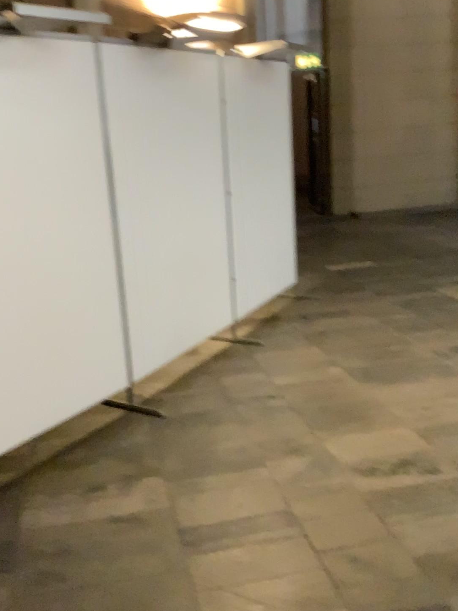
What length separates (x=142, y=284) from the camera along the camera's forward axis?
12.4 ft

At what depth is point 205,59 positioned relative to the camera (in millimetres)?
4237

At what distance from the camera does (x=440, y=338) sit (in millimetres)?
4488

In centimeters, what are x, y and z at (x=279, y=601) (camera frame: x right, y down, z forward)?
(16, 94, 223)

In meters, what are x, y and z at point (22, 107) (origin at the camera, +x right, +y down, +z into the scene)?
(-0.91, -0.88, 2.93)

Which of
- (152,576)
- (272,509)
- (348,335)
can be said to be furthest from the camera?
(348,335)

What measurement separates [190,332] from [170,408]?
0.69 metres

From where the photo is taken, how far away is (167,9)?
14.0ft

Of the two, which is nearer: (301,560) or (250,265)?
(301,560)

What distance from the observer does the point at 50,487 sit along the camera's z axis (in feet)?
9.82

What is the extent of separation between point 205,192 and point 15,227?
1.61m

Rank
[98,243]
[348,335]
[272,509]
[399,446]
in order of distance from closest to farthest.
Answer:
1. [272,509]
2. [399,446]
3. [98,243]
4. [348,335]

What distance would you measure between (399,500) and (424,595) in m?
0.54

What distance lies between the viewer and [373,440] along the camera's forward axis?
10.6 feet

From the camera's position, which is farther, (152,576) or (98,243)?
(98,243)

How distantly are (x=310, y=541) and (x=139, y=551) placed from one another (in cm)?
62

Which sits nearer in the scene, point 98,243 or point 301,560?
point 301,560

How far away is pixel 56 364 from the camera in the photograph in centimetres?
327

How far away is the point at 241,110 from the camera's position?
4688 millimetres

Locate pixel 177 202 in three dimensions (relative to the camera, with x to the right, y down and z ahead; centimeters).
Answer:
(-31, -62, 403)

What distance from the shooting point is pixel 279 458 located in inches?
123

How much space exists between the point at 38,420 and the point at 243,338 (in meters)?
1.90

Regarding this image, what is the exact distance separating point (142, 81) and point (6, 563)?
248cm
